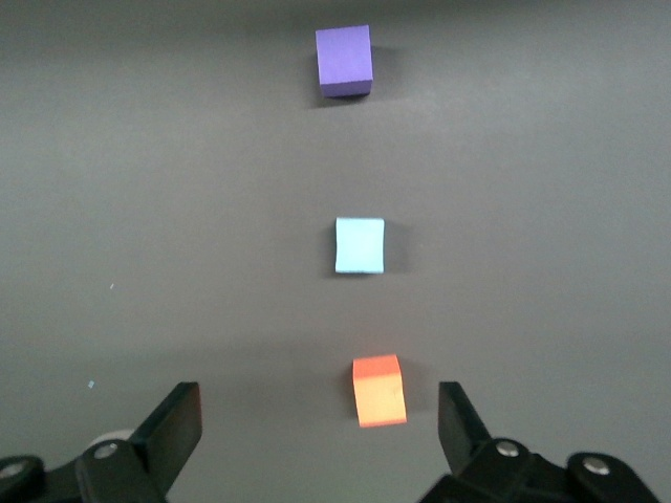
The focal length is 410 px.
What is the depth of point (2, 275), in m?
0.570
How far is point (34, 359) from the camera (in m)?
0.586
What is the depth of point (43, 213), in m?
0.556
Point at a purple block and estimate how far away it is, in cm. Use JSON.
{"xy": [343, 47], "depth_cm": 46.1}
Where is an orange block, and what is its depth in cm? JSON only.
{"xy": [379, 383], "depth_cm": 51.3}
